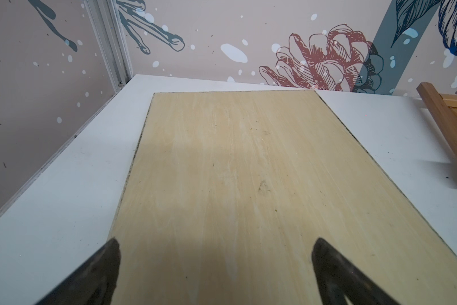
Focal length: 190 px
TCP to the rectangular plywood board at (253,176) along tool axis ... 117 mm
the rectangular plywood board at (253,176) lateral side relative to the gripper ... right
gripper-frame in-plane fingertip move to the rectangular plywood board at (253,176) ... right 44 mm and down 49 mm
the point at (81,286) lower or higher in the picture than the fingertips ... lower
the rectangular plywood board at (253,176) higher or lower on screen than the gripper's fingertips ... higher
